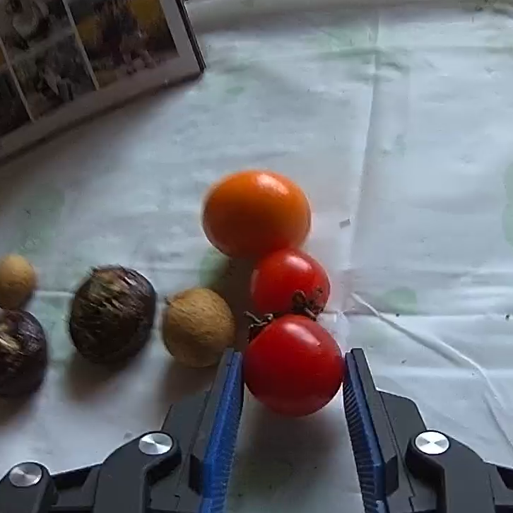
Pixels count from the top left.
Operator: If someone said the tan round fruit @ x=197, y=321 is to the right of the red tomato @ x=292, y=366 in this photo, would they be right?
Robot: no
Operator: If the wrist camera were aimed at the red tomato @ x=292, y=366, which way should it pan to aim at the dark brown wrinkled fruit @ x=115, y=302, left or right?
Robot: left
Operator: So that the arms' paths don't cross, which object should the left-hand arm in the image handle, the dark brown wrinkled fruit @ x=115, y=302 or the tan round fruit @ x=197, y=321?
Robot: the dark brown wrinkled fruit
